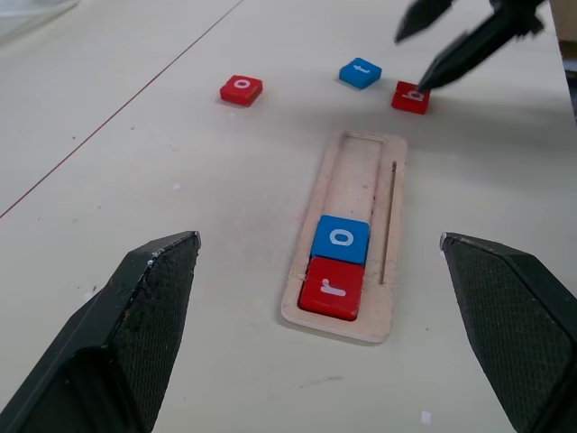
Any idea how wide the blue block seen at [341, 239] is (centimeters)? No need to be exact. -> 3 cm
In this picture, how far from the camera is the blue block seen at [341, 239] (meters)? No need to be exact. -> 0.21 m
